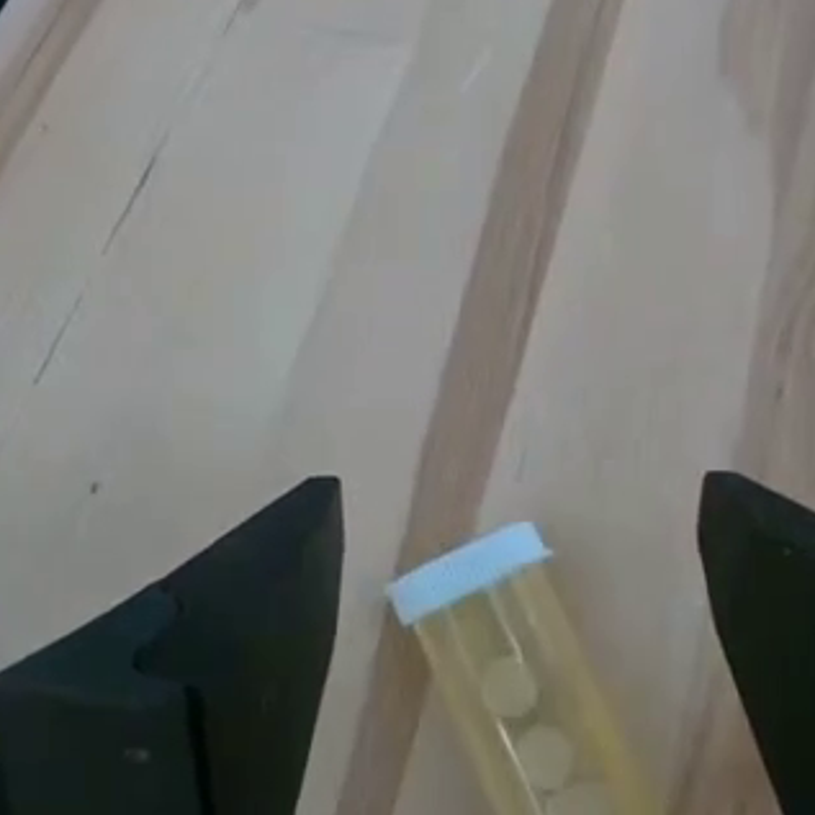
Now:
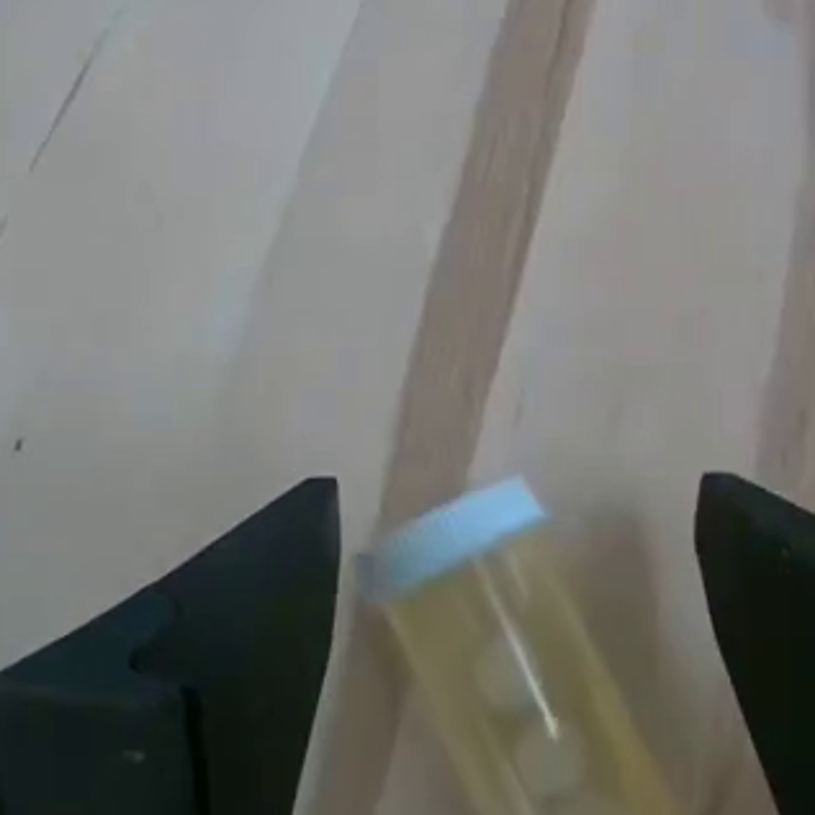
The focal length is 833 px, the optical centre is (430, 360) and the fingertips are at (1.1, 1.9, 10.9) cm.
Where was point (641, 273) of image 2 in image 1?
[628, 348]
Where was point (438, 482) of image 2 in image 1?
[452, 527]
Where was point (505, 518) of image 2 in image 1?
[515, 553]
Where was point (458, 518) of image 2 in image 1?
[469, 557]
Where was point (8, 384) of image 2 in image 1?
[85, 436]
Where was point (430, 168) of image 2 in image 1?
[448, 253]
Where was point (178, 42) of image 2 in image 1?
[230, 143]
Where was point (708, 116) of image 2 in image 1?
[687, 213]
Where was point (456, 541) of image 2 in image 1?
[473, 571]
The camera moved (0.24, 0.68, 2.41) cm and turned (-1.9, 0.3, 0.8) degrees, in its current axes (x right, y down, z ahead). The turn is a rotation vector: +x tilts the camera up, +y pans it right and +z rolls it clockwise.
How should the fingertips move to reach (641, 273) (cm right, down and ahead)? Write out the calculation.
In image 1: (628, 348)
Lens distortion: small
With the camera's turn undone = (628, 348) rotated by (1.9, -0.3, -0.8) degrees = (623, 318)
Parallax in y = 318 - 273 = 45 px
Pixels from centre = 318 - 360 = -42 px
Depth = (focal length · move down - pixels from centre · move ahead) / parallax = (833 · 0.68 - (-42) · 2.41) / 45 = (566.44 - (-101.22)) / 45 = 667.66 / 45 = 14.8 cm
Right of the camera = (x - centre x) · depth / focal length = (641 - 430) · 14.8 / 833 = 3.7 cm
Down from the camera = (y - centre y) · depth / focal length = (273 - 360) · 14.8 / 833 = -1.5 cm
From the fingertips = (right, down, depth) - fingertips = (3.7, -1.5, 14.8) - (1.1, 1.9, 10.9) = (2.6, -3.4, 3.9) cm
Between the fingers? no
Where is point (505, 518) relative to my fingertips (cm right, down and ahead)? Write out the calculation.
In image 1: (515, 553)
Lens distortion: small
With the camera's turn undone = (515, 553) rotated by (1.9, -0.3, -0.8) degrees = (512, 523)
Parallax in x = 512 - 505 = 7 px, too small to triangulate
Depth by eye ≈ 12.2 cm
Right of the camera = (x - centre x) · depth / focal length = (505 - 430) · 12.2 / 833 = 1.1 cm
Down from the camera = (y - centre y) · depth / focal length = (518 - 360) · 12.2 / 833 = 2.3 cm
From the fingertips = (right, down, depth) - fingertips = (1.1, 2.3, 12.2) - (1.1, 1.9, 10.9) = (0.0, 0.4, 1.3) cm
Between the fingers? maybe
